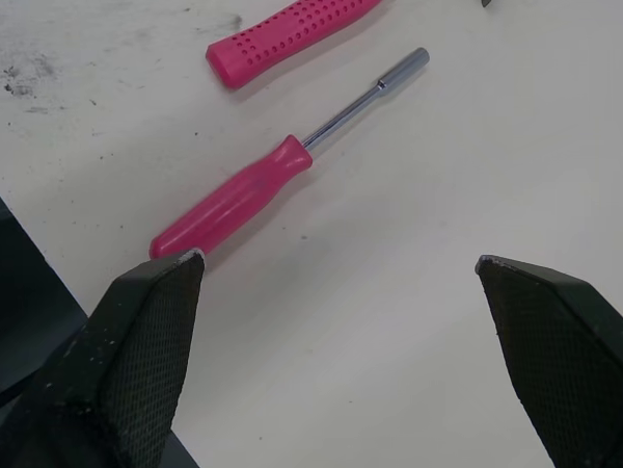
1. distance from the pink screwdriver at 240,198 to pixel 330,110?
6.8cm
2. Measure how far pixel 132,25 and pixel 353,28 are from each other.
10.9cm
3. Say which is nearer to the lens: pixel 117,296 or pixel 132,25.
pixel 117,296
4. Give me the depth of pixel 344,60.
21.2cm
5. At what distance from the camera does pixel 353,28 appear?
21.2cm
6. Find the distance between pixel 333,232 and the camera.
20.7cm
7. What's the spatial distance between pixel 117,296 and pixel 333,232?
14.6cm
